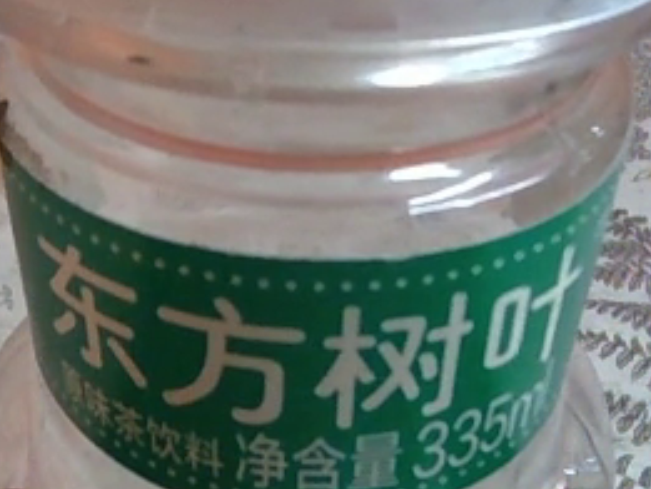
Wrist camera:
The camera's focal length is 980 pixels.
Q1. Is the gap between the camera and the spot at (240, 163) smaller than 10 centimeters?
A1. Yes.

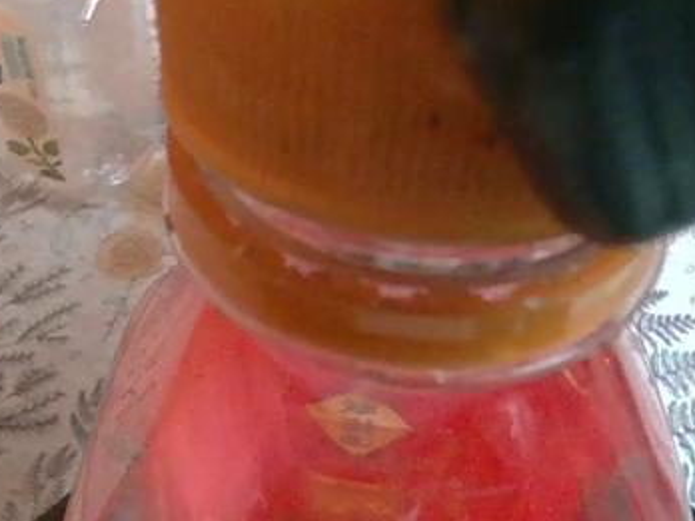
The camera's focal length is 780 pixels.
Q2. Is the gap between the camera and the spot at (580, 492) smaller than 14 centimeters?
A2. Yes.

